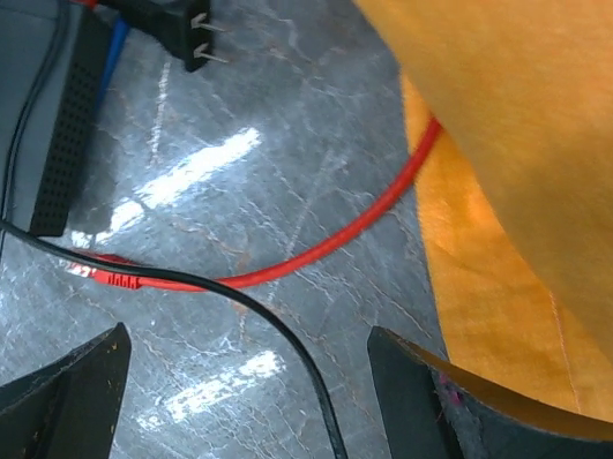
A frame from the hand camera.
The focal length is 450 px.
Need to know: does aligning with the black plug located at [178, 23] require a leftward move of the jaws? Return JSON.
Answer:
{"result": true}
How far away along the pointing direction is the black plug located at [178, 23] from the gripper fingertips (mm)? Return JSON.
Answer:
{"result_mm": 116}
